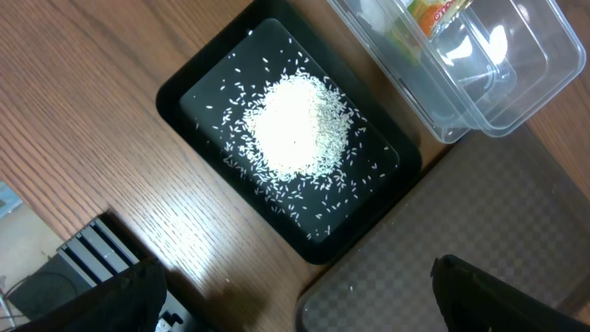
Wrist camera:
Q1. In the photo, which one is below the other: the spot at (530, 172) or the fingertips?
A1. the fingertips

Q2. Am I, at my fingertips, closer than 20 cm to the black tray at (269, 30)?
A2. no

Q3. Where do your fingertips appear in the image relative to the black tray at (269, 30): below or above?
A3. below

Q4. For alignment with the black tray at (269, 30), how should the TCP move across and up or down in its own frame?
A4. 3.4 cm to the left, 6.0 cm up

